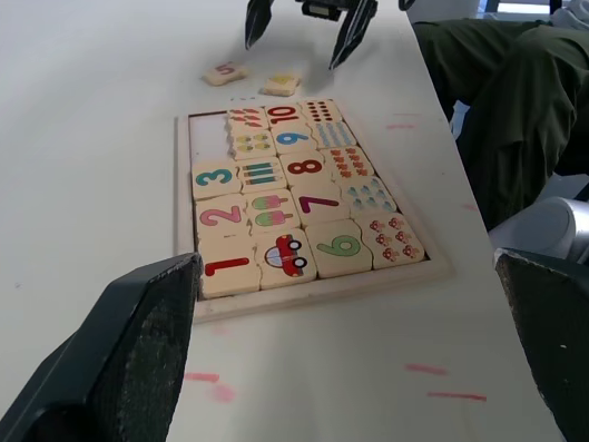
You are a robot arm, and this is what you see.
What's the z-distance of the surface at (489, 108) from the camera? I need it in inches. 33.5 in
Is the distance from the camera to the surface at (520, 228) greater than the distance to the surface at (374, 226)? yep
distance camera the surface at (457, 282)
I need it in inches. 8.2 in
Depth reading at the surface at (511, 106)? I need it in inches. 32.0 in
